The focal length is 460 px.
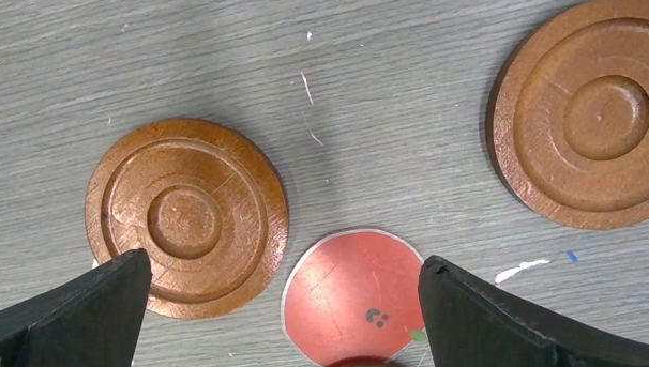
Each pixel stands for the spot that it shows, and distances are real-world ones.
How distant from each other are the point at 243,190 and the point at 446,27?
128 mm

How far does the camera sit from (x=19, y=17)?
23.0 centimetres

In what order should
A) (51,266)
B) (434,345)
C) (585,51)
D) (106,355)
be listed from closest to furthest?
(106,355)
(434,345)
(585,51)
(51,266)

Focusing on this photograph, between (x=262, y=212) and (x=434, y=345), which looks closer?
(x=434, y=345)

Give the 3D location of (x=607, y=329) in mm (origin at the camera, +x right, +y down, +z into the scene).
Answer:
(155, 80, 259)

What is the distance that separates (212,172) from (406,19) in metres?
0.12

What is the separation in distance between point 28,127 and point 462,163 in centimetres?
23.1

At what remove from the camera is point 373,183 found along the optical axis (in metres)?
0.25

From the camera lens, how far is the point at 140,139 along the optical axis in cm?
23.0

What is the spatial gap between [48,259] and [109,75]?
0.11 metres

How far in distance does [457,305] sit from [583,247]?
0.17m

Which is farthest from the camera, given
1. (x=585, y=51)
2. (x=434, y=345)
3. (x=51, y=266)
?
(x=51, y=266)

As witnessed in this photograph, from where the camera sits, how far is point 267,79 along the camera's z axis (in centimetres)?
23.7

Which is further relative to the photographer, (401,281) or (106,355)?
(401,281)

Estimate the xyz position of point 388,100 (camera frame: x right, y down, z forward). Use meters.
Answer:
(0.032, -0.042, 0.239)

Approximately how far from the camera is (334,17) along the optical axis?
0.761ft

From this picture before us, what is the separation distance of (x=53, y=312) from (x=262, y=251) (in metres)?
0.16

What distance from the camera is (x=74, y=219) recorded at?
0.816 ft

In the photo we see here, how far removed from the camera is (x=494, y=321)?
0.10 metres

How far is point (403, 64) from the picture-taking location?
0.773 feet

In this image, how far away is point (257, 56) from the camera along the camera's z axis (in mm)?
235

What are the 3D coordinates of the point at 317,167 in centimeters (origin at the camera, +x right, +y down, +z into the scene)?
(-0.4, -0.8, 24.4)
